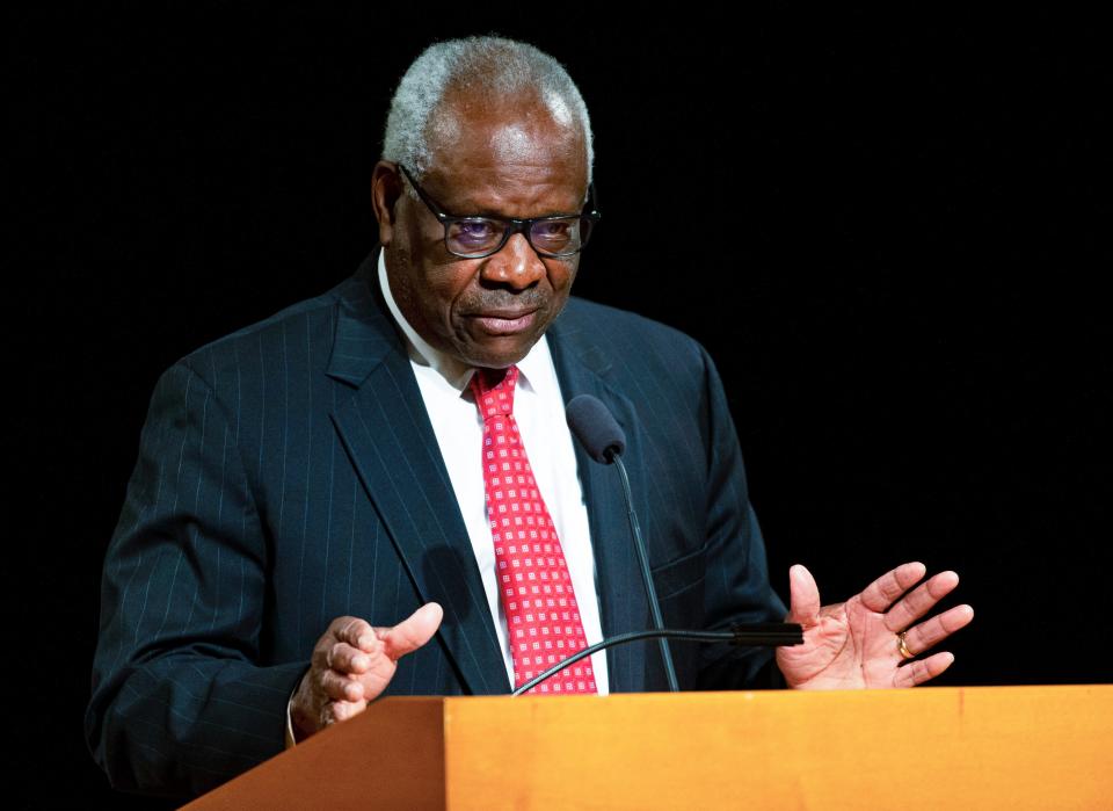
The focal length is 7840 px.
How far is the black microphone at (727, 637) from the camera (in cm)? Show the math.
Opposite edges: (515, 688), (803, 636)
Actual span across the view ≈ 22.5 cm
Apparent span = √((803 - 515)² + (688 - 636)²) = 293 px
Distance = focal length · actual span / apparent span = 7840 · 22.5 / 293 = 602.0 cm
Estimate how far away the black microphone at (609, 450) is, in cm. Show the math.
Opposite edges: (570, 401), (679, 690)
Actual span across the view ≈ 24.5 cm
Apparent span = √((679 - 570)² + (690 - 401)²) = 309 px
Distance = focal length · actual span / apparent span = 7840 · 24.5 / 309 = 621.6 cm
